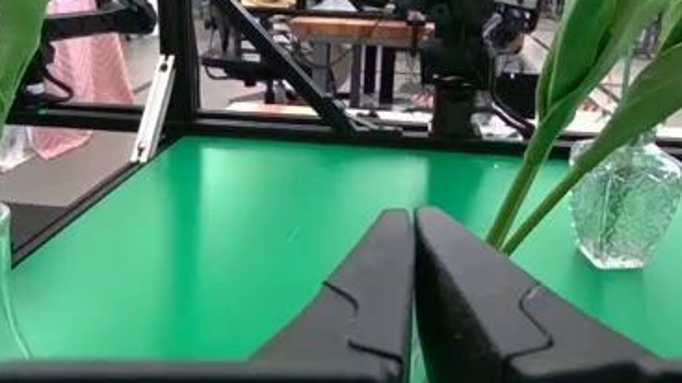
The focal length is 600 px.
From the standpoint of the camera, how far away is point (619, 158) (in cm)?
46.7

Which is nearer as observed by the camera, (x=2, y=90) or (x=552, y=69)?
(x=552, y=69)

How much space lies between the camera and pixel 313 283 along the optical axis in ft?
1.57

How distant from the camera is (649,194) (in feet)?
1.53

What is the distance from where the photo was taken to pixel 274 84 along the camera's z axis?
91.7cm

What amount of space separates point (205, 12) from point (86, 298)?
535mm

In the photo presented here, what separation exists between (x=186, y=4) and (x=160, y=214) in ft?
1.05

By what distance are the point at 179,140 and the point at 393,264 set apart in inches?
29.53

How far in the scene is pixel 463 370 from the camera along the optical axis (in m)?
0.08

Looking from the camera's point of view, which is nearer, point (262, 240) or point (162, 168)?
point (262, 240)

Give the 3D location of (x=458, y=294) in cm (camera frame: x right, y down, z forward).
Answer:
(1.5, 1.3, 7.8)

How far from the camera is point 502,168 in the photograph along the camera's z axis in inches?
28.82

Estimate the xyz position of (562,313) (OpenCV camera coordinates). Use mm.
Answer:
(25, 14, 70)

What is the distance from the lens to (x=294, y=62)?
0.80 metres

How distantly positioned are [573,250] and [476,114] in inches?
11.99

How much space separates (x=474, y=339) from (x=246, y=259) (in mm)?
448

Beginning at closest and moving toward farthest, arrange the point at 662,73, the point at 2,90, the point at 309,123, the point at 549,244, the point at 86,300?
the point at 662,73
the point at 2,90
the point at 86,300
the point at 549,244
the point at 309,123

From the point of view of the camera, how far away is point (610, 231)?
48.9cm

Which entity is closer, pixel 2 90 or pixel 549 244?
pixel 2 90

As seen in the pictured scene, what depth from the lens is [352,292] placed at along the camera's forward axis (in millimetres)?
75

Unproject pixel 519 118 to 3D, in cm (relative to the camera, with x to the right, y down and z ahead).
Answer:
(23.8, -9.9, 80.3)

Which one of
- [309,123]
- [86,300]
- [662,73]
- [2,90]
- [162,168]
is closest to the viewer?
[662,73]

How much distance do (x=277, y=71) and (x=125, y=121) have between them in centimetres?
21.3
